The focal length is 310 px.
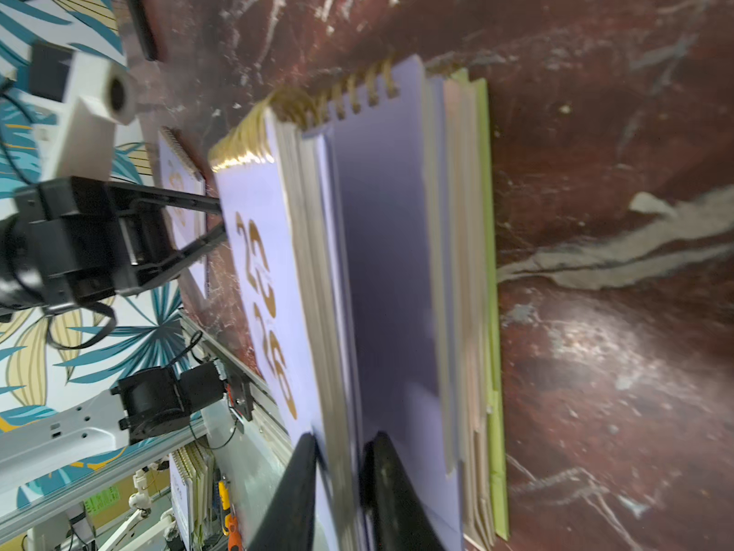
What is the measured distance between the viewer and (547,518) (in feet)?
0.51

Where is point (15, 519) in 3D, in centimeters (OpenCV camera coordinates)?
(-69.1, 44.6, 55.6)

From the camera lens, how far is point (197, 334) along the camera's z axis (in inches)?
22.82

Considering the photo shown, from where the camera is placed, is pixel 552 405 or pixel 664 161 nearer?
pixel 664 161

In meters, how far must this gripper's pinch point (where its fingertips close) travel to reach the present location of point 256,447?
0.46

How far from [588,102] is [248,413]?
1.612ft

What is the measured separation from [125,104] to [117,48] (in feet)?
2.06

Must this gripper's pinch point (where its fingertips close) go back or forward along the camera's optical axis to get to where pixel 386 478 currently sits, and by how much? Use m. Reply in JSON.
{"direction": "back", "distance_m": 0.021}

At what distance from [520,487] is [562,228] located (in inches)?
4.79

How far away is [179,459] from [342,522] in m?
0.87

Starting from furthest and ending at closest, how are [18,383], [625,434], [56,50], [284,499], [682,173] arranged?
1. [18,383]
2. [56,50]
3. [625,434]
4. [682,173]
5. [284,499]

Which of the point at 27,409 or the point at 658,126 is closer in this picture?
the point at 658,126

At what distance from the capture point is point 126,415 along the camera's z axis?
0.39m

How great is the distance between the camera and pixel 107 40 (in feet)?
1.89

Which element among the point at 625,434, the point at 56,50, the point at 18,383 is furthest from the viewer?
the point at 18,383

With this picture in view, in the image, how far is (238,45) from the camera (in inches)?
9.96

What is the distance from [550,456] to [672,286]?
0.278ft

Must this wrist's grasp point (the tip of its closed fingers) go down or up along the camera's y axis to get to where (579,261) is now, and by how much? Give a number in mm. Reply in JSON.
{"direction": "up", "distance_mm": 54}

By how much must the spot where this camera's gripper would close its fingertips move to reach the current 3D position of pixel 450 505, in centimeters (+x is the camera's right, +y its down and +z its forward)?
(4.0, 3.7, 3.3)

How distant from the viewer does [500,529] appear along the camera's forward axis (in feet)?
0.57

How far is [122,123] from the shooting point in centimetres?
19.3

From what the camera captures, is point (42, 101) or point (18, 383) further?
point (18, 383)

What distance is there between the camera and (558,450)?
0.474 ft

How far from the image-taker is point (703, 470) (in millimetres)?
112

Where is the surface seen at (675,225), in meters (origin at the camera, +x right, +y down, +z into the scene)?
(0.093, -0.014, 0.102)

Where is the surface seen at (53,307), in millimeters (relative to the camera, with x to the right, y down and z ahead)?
(-172, 17, 155)

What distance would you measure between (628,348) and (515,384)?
47mm
